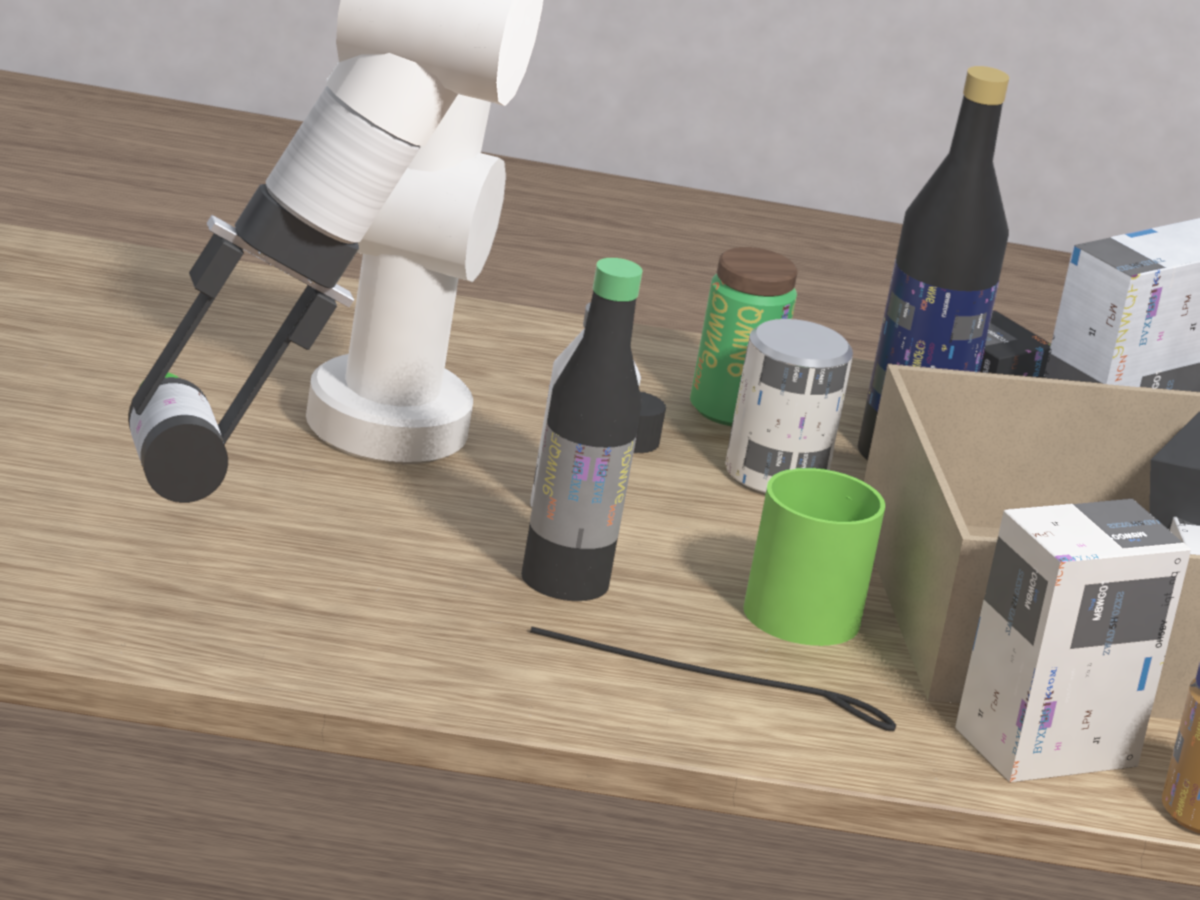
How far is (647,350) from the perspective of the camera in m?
3.202

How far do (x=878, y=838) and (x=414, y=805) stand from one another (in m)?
0.422

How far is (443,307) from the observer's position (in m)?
2.945

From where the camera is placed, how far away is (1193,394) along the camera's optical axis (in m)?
2.987

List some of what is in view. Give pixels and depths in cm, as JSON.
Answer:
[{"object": "can", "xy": [788, 401], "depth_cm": 297.2}, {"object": "mug", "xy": [813, 556], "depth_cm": 278.7}]

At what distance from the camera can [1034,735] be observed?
105.53 inches

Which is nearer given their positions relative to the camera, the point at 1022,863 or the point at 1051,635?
the point at 1051,635

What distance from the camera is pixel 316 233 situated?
7.935 feet

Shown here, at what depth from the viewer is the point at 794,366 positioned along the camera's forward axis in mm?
2960

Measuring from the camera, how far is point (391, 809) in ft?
12.190

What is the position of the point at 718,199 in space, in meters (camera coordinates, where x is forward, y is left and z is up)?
(5.110, -0.143, 0.302)

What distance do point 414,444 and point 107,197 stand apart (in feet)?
6.369

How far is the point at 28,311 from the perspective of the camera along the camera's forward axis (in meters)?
3.091

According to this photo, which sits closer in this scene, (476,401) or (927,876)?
(476,401)

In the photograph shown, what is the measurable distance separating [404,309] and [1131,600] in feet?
1.883

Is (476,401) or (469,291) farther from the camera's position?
(469,291)

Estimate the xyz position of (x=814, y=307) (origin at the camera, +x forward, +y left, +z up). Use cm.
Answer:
(486.1, -24.6, 16.4)

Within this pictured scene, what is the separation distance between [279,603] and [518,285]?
2.056m
